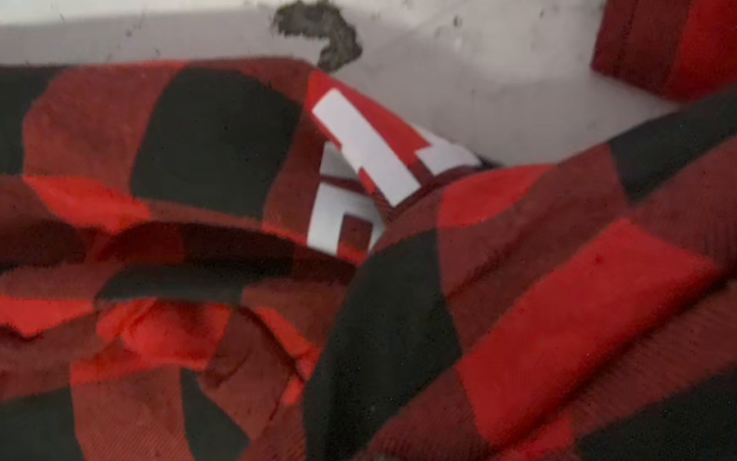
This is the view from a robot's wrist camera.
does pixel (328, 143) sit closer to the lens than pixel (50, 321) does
yes
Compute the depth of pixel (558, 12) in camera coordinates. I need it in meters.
approximately 0.159 m
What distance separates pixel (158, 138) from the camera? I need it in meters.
approximately 0.163 m
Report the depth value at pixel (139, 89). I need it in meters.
approximately 0.168 m
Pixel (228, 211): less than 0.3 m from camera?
yes
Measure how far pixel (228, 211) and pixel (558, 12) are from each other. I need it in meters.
approximately 0.111 m
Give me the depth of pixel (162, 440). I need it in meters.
approximately 0.179 m
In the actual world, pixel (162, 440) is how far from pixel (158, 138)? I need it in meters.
approximately 0.088 m
